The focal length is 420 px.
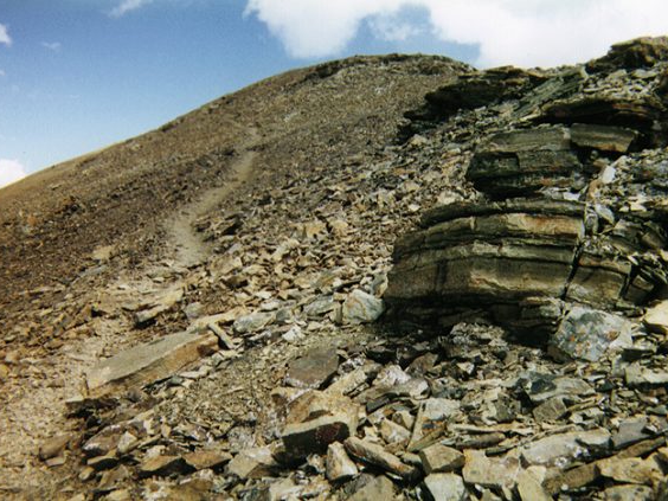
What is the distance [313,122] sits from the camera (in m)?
32.5

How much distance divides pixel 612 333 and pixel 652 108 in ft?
26.0

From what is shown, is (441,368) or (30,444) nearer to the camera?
(441,368)

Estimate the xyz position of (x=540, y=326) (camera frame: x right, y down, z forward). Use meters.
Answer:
(3.28, 1.20, 6.65)

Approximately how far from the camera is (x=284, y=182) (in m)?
21.3

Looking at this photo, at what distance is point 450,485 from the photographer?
4344 millimetres

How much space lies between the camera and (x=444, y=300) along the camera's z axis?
7.91m

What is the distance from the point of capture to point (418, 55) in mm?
43021

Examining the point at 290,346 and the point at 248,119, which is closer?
the point at 290,346

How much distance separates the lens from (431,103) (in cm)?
2184

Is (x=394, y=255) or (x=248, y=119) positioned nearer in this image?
(x=394, y=255)

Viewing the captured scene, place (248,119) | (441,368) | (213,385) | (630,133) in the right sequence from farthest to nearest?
(248,119), (630,133), (213,385), (441,368)

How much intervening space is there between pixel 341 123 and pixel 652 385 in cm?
2607

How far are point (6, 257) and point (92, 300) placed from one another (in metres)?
9.81

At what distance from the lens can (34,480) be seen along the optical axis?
780cm

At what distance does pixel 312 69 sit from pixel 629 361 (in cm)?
4688

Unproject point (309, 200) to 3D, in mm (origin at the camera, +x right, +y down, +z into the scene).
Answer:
(-1010, -2085, 17742)

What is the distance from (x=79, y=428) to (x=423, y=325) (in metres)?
7.41

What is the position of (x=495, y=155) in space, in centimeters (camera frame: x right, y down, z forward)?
(417, -244, 1083)

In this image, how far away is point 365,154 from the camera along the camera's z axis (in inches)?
834

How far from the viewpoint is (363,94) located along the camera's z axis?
36.5 meters

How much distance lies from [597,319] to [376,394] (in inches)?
140

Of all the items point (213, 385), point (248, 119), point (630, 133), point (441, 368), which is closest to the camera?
point (441, 368)
